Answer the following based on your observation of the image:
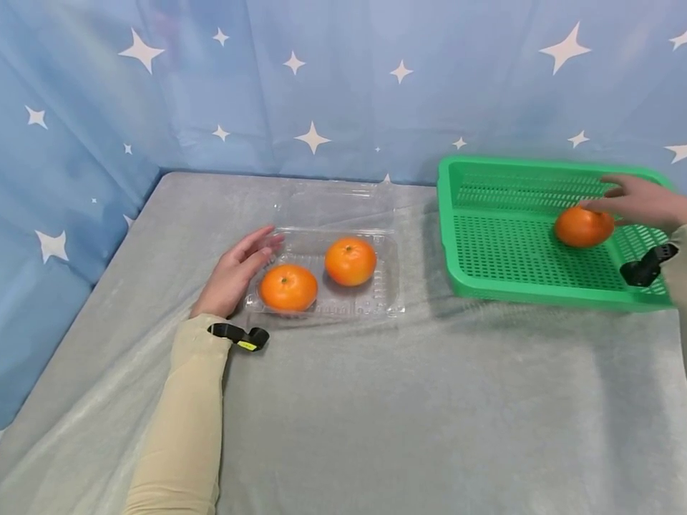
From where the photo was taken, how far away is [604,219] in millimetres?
507

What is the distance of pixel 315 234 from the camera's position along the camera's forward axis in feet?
1.784

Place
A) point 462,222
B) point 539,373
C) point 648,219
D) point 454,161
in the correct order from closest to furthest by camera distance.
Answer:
point 648,219 → point 539,373 → point 454,161 → point 462,222

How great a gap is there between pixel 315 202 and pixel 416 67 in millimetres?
280

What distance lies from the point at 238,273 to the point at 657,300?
19.73 inches

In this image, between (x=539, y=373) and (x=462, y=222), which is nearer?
(x=539, y=373)

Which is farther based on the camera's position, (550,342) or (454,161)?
(454,161)

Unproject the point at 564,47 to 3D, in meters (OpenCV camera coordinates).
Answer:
(0.297, -0.312, 0.455)

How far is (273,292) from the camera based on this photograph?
43.9 centimetres

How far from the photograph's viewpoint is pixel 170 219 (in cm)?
58.8

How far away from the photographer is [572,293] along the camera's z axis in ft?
1.356

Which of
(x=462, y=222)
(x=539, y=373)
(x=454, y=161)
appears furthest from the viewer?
(x=462, y=222)

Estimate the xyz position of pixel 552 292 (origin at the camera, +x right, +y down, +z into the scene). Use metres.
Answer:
(0.258, 0.048, 0.419)

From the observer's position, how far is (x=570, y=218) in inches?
20.78

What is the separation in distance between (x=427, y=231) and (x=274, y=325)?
0.307m

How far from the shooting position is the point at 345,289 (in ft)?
1.675

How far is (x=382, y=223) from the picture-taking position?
0.587m

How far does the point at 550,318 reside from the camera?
1.608 ft

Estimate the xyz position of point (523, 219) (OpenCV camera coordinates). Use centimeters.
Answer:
(31.4, -7.4, 59.1)

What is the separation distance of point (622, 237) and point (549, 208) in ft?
0.381

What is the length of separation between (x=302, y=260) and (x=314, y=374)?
0.644 ft

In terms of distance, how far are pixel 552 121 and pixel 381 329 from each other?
0.454m

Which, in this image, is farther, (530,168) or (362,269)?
(530,168)
